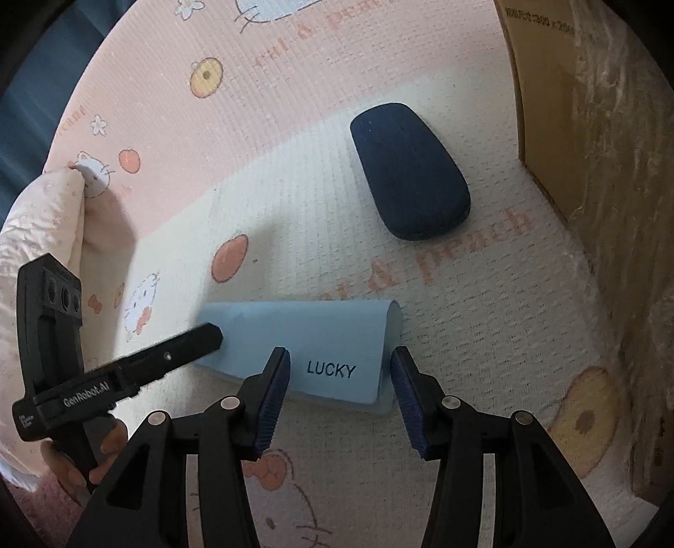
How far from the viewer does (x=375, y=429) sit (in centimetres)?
11.7

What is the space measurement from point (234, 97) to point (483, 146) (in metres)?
0.322

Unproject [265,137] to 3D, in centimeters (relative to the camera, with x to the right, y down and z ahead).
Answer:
(-9.8, -19.7, 30.2)

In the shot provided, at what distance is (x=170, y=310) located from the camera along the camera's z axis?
0.255 metres

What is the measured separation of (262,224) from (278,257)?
0.052m

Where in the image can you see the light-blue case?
[333,350]

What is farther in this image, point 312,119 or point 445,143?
point 312,119

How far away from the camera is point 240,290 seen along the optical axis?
0.678ft

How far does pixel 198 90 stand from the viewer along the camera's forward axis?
268 millimetres

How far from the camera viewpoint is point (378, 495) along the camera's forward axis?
9.8cm

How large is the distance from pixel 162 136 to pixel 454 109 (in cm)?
44.2

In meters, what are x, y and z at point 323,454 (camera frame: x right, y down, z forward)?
(-0.008, 0.095, 0.122)

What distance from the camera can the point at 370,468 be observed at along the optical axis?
108 mm

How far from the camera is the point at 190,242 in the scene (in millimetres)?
295

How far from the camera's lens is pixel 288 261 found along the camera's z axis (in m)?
0.194

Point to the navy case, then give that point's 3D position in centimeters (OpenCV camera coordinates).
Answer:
(409, 173), at (5.0, -7.6, 16.4)

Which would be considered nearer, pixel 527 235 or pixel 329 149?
pixel 527 235

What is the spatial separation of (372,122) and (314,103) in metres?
0.115

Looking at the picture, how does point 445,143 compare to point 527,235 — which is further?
point 445,143
